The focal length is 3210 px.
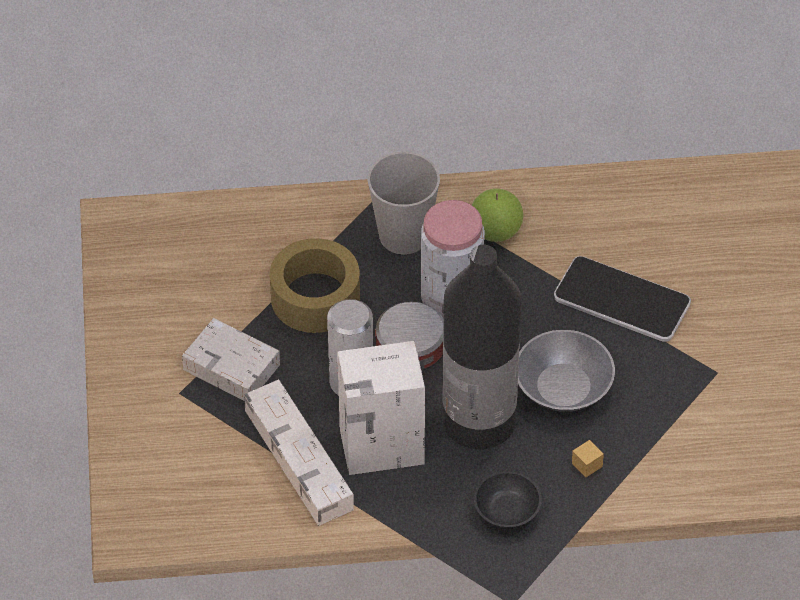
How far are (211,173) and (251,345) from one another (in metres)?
1.071

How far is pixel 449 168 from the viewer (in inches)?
193.01

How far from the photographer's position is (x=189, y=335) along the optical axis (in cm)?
391.0

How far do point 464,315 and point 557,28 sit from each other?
1540 millimetres

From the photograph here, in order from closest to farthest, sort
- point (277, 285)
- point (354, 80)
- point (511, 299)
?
point (511, 299) → point (277, 285) → point (354, 80)

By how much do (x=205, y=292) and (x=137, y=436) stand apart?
23.0cm

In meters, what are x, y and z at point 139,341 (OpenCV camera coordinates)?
(-0.317, 0.050, 3.905)

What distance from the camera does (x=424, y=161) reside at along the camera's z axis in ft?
12.938

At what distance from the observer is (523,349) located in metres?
3.850

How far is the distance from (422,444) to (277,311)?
0.285 m

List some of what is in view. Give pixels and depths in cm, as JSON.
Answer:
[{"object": "box", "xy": [381, 407], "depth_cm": 368.5}, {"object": "block", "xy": [587, 458], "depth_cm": 376.2}]

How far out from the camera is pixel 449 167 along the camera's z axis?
4.904m

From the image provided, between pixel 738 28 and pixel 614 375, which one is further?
pixel 738 28

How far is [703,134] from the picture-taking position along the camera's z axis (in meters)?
4.943

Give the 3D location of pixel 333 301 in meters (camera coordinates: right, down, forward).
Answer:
(-0.080, 0.002, 3.880)

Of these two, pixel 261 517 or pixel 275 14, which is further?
pixel 275 14

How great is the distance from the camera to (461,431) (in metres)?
3.784

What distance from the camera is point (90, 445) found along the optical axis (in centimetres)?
380.9
